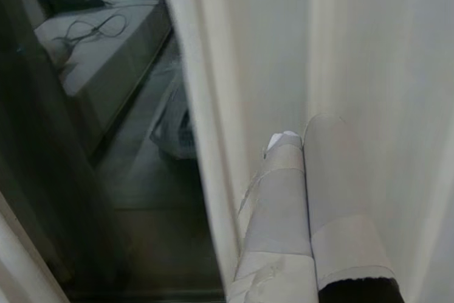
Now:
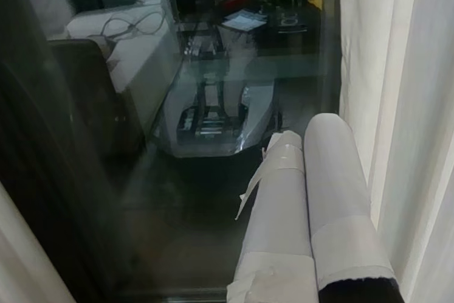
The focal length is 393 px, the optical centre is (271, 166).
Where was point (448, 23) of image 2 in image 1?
[280, 37]
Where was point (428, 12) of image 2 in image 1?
[257, 26]
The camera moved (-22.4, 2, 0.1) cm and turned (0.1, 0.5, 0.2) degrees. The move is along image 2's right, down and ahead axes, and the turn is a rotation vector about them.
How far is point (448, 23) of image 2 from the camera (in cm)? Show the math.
In image 1: (280, 37)
Lens distortion: small
Corrected for the turn = (280, 37) rotated by (-0.1, -0.5, -0.2) degrees = (276, 38)
Shift in x = 276 - 448 = -172 px
Pixels from centre = 276 - 271 = 5 px
Depth = (focal length * move right - pixels from centre * move ahead) / shift = (393 * (-22.4) - 5 * 0.1) / (-172) = (-8803.2 - 0.5) / (-172) = -8803.7 / (-172) = 51.2 cm
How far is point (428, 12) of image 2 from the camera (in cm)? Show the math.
In image 1: (257, 26)
Lens distortion: small
Corrected for the turn = (257, 26) rotated by (-0.1, -0.5, -0.2) degrees = (253, 27)
Shift in x = 253 - 428 = -175 px
Pixels from centre = 253 - 271 = -18 px
Depth = (focal length * move right - pixels from centre * move ahead) / shift = (393 * (-22.4) - (-18) * 0.1) / (-175) = (-8803.2 - (-1.8)) / (-175) = -8801.4 / (-175) = 50.3 cm
